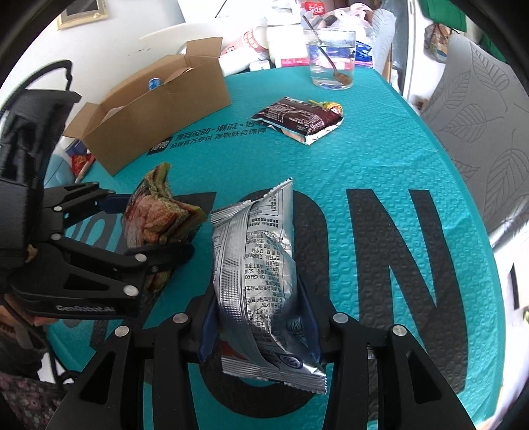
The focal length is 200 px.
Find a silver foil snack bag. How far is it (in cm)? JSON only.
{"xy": [261, 274], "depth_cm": 8.9}
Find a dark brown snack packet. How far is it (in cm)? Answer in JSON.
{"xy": [297, 119], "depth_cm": 18.7}
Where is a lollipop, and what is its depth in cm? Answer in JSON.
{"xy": [329, 105], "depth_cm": 19.4}
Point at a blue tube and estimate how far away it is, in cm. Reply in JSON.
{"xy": [153, 82], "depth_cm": 28.8}
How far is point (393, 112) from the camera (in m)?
0.210
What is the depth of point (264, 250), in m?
0.095
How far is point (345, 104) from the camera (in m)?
0.234
